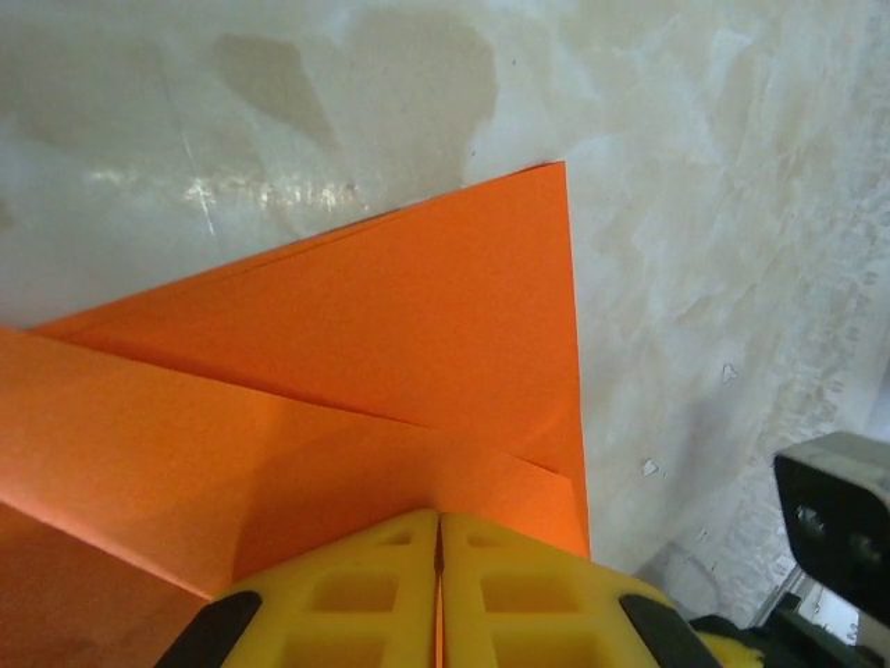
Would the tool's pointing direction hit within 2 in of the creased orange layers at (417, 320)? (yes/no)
yes
